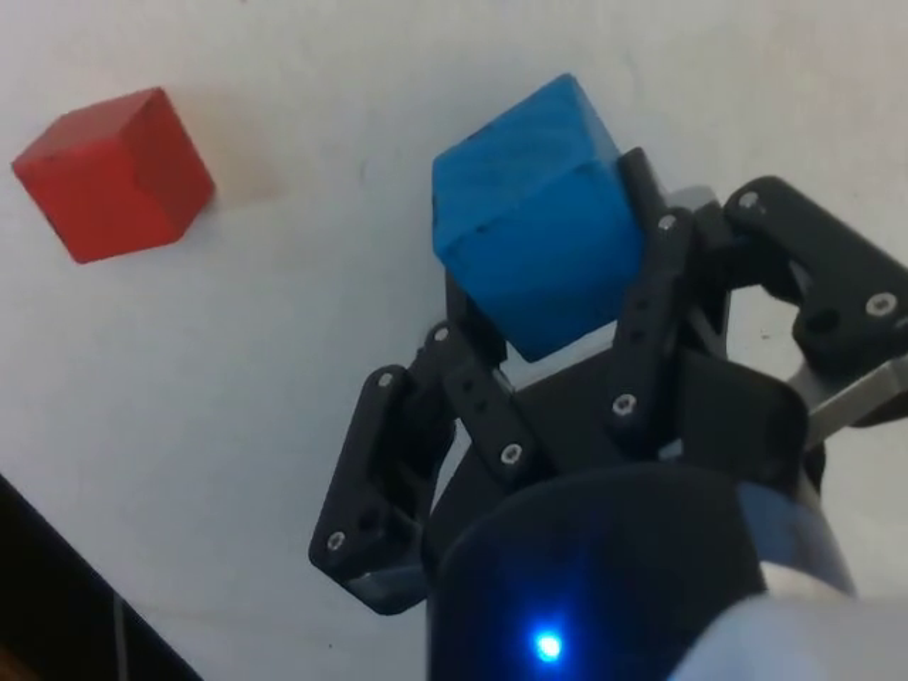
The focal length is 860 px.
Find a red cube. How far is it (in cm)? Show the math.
Position in the image: (118, 178)
Edge pixels: (46, 216), (189, 141)
Span in the image = √((189 - 46)² + (216 - 141)²) = 161 px
True span ≈ 6.6 cm
Distance = focal length · true span / span in the image = 860 · 6.6 / 161 = 35.3 cm
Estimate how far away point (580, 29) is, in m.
0.336
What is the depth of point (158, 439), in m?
0.505
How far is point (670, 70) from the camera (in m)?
0.343
